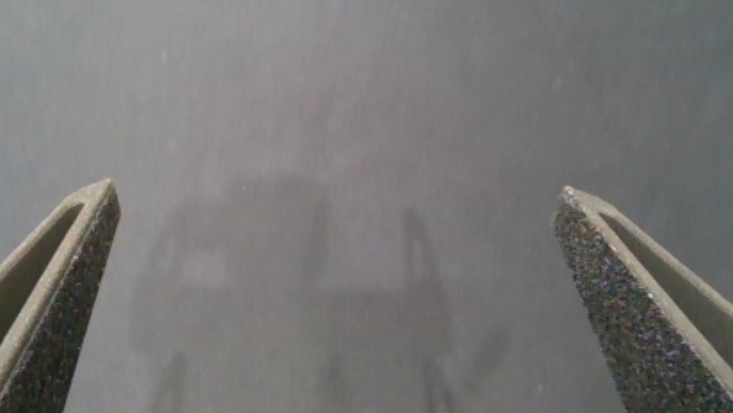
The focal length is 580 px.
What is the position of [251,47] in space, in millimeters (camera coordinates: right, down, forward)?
(-58, -80, 288)

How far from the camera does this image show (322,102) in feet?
0.921

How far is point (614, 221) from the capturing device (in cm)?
11.6

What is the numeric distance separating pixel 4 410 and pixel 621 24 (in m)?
0.336

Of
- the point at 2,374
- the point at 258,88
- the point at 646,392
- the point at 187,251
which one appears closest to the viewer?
the point at 2,374

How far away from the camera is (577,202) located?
0.123 meters

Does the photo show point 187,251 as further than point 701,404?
Yes

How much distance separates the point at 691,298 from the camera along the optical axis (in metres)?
0.100

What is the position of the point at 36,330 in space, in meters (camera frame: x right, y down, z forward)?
(-0.047, 0.018, 0.076)

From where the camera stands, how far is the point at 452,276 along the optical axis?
0.255 m

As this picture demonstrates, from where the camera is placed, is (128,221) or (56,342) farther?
(128,221)

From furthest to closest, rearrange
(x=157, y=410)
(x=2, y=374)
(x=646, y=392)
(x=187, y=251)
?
(x=187, y=251) → (x=157, y=410) → (x=646, y=392) → (x=2, y=374)

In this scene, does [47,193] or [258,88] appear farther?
[258,88]

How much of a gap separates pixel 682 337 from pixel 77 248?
95mm

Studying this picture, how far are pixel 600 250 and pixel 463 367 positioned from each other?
13.9 cm

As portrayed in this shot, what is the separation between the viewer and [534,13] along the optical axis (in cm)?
32.1

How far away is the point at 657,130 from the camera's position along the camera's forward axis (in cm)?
30.1

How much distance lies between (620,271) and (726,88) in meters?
0.261

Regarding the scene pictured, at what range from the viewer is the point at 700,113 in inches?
12.13

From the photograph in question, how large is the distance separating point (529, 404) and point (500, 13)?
198mm

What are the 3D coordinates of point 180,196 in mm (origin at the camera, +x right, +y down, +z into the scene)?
(-84, -4, 251)

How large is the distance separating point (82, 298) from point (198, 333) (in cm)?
13.9

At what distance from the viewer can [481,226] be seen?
26.6cm
